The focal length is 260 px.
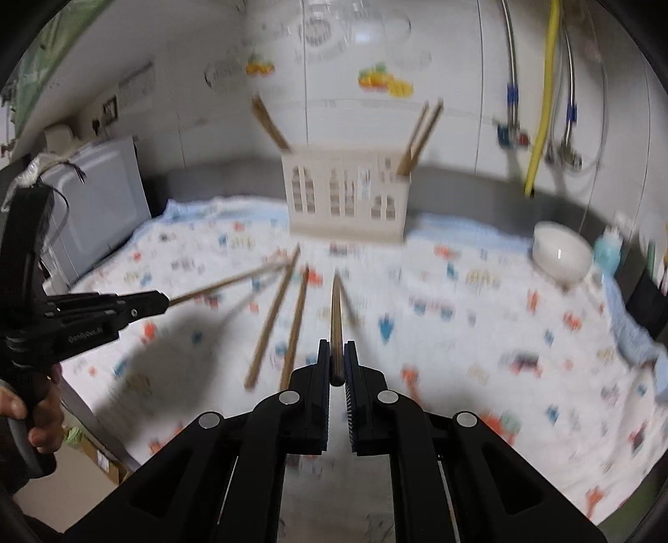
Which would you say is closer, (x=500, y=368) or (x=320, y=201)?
(x=500, y=368)

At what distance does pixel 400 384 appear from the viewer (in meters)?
0.21

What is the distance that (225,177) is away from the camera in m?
0.50

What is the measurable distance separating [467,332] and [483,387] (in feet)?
0.23

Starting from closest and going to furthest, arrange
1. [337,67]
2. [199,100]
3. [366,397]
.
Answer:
1. [366,397]
2. [337,67]
3. [199,100]

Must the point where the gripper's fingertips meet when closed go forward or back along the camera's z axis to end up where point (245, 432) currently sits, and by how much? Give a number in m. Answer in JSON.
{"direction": "back", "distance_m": 0.069}

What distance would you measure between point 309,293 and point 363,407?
23.9 cm

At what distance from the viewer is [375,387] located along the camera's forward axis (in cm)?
8.7

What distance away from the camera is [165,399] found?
18.9 centimetres

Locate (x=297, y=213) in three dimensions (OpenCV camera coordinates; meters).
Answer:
(-0.059, -0.116, 0.407)

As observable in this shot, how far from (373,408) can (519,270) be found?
0.40 metres

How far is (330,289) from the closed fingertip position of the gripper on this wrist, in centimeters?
18.9

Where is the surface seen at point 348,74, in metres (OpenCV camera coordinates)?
(0.028, -0.382, 0.354)

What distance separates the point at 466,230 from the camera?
446 millimetres

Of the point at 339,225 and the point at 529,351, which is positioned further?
the point at 339,225

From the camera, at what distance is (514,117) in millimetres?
299

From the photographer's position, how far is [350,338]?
9.96 inches

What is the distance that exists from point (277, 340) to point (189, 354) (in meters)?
0.10

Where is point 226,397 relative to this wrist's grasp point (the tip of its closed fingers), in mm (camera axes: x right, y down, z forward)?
(-97, 64, 70)

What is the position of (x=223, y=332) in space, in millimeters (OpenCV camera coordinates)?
(-121, 53, 262)

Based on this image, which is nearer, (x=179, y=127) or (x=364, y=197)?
(x=364, y=197)

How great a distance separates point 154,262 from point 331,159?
0.35 m

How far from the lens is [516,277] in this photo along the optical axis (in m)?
0.33

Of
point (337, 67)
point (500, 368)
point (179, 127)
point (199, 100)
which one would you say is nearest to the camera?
point (500, 368)

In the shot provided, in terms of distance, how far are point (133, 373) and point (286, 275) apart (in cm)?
23.2

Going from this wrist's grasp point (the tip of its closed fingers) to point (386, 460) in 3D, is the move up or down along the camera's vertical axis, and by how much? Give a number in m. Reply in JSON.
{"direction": "down", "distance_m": 0.094}

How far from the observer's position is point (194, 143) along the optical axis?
483 mm
